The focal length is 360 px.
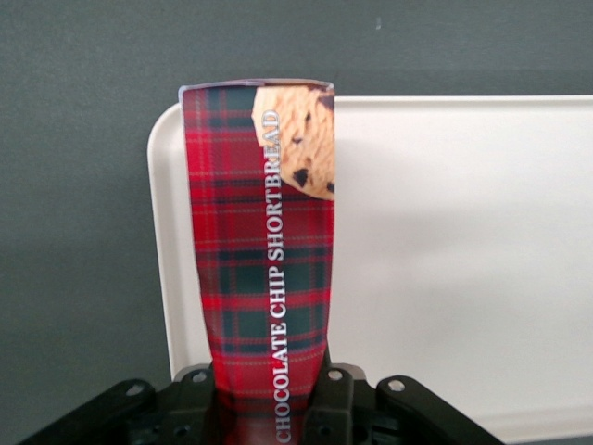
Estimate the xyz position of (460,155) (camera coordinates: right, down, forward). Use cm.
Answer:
(11.6, -5.2, 25.7)

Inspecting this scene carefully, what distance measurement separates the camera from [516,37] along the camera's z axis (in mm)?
250

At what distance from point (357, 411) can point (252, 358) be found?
0.115 feet

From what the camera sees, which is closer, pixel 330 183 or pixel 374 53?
pixel 330 183

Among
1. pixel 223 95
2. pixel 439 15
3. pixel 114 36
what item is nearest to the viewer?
pixel 223 95

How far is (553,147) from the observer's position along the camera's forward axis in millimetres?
265

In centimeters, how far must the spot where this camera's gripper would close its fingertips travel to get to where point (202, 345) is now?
11.6

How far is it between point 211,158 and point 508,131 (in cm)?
24.8

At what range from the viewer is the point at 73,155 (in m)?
0.228

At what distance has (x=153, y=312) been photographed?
0.253 metres

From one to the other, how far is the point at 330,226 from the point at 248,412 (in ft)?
0.190

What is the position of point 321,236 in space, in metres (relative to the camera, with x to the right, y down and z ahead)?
(0.006, 0.002, 0.094)

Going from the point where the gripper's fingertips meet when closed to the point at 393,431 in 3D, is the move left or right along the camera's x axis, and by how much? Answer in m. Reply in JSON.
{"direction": "right", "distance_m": 0.039}

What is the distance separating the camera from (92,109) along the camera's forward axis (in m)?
0.225

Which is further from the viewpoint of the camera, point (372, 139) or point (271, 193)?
point (372, 139)

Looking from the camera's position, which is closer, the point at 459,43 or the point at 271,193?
the point at 271,193

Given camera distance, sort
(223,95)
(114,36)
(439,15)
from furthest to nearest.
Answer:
1. (439,15)
2. (114,36)
3. (223,95)

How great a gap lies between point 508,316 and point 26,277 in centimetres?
35.3

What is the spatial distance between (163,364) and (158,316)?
3.8 cm

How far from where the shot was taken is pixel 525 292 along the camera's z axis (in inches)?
11.16

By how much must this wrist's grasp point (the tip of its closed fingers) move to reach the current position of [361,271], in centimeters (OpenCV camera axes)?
(5.8, -2.0, 10.1)

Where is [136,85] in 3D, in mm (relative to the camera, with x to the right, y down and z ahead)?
(-103, -90, 226)

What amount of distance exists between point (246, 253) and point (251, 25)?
0.632 feet

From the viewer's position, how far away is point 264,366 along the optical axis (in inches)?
3.90

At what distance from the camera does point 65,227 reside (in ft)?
0.769

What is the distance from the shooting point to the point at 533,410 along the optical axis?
0.303 metres

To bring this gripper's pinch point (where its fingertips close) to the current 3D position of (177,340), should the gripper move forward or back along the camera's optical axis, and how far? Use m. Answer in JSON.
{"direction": "forward", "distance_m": 0.090}
